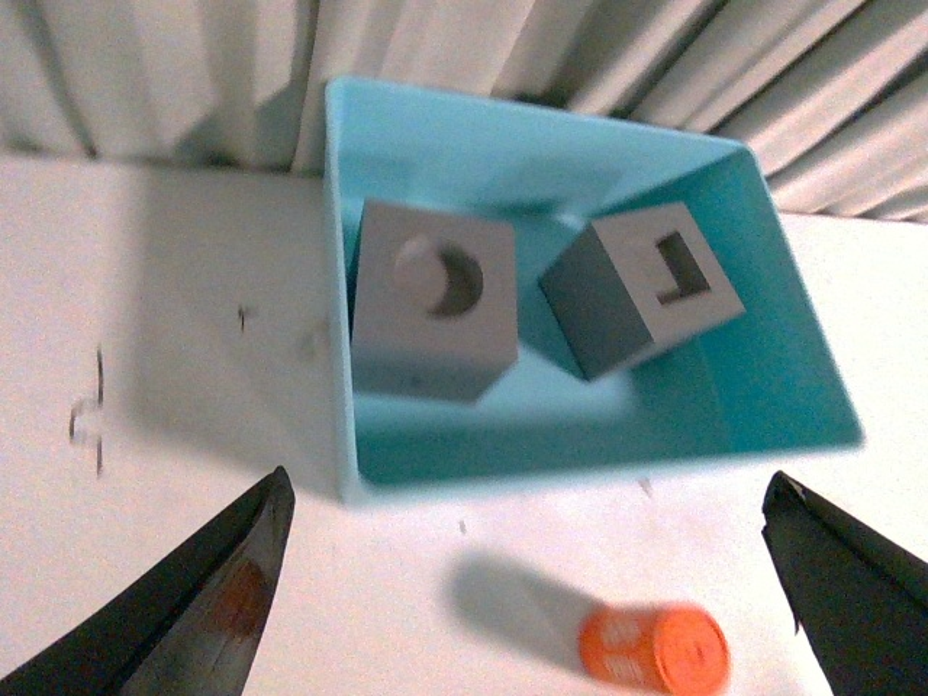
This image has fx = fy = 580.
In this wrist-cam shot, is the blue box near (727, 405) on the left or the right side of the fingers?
right
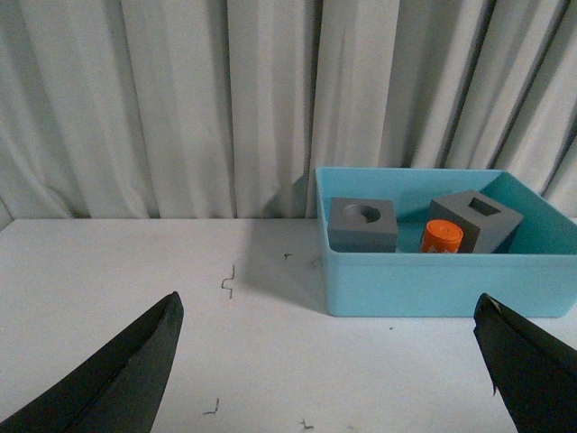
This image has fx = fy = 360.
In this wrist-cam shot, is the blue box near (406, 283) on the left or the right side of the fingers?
right
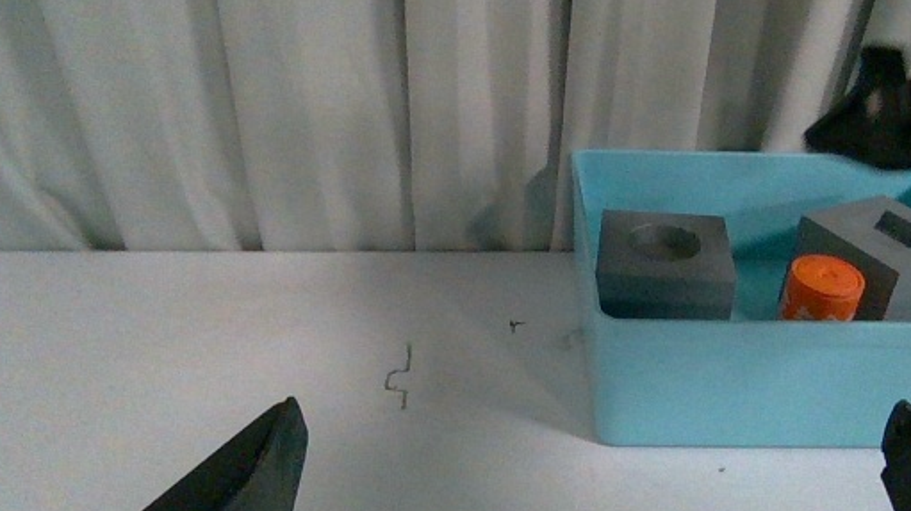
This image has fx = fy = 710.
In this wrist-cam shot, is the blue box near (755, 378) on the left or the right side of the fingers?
right
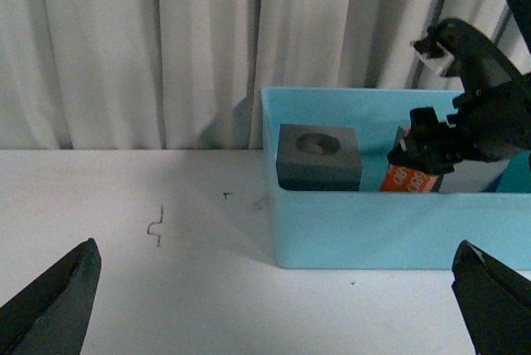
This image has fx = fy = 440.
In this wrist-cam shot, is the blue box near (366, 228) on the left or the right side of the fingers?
right
